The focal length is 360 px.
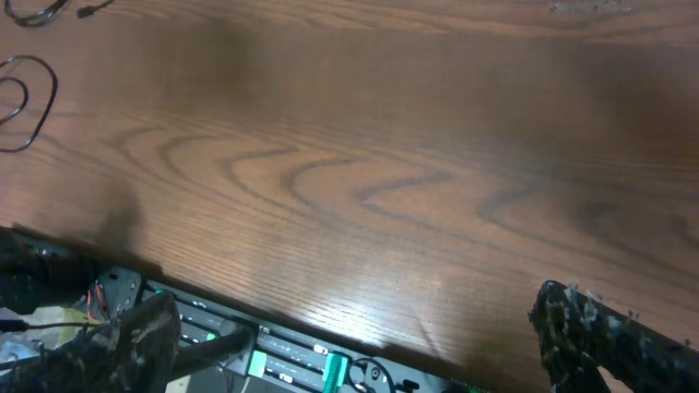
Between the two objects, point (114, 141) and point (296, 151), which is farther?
point (114, 141)

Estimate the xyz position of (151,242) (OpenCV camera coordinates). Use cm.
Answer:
(-26.5, 6.5, 48.0)

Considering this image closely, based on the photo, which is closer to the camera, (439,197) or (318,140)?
(439,197)

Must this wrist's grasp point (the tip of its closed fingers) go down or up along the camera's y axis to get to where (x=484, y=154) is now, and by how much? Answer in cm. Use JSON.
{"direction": "up", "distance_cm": 8.0}

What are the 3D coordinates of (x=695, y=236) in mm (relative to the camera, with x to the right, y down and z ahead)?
(323, 38, 325)

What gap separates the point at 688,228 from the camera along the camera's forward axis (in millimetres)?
328

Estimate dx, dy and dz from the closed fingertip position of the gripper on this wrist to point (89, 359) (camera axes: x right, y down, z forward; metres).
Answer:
(-0.046, -0.005, -0.032)

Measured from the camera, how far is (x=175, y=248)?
0.468 m

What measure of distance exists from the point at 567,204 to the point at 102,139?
0.641m

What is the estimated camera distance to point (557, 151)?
373 millimetres

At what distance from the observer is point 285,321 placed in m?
0.407

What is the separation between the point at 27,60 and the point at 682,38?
96.9 cm

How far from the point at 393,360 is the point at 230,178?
0.298 meters

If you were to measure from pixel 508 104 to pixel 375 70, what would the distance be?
0.165 metres

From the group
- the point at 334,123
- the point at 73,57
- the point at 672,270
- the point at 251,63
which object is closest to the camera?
the point at 672,270

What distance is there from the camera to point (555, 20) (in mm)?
405

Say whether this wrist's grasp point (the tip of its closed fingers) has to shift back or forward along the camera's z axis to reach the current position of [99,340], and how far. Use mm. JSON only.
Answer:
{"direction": "back", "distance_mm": 27}

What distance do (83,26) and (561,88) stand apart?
29.96 inches

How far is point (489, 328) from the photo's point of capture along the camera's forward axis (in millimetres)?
352

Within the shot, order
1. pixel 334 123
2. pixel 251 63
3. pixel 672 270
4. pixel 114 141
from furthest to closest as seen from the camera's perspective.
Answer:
pixel 114 141
pixel 251 63
pixel 334 123
pixel 672 270

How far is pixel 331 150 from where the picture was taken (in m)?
0.441

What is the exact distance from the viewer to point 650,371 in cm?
6.0

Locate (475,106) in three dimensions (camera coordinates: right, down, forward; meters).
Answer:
(0.149, -0.102, 0.407)

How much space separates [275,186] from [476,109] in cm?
25.8

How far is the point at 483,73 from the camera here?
41.3 centimetres

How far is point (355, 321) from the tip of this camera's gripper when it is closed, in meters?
0.311

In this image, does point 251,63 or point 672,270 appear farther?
point 251,63
